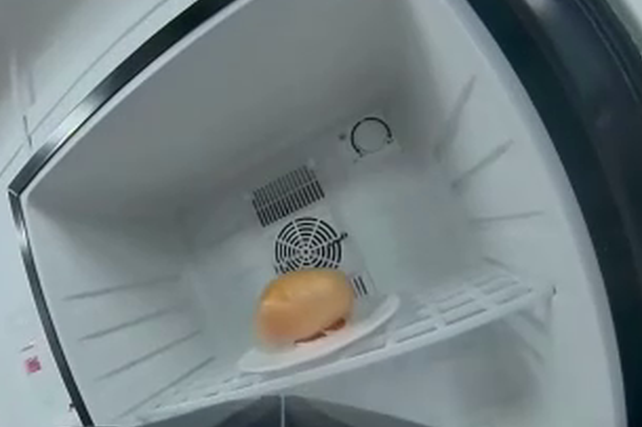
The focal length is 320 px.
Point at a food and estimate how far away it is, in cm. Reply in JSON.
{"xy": [310, 303], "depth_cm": 26.1}
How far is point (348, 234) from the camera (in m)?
0.363
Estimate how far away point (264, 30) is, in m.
0.194
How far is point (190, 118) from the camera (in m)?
0.262
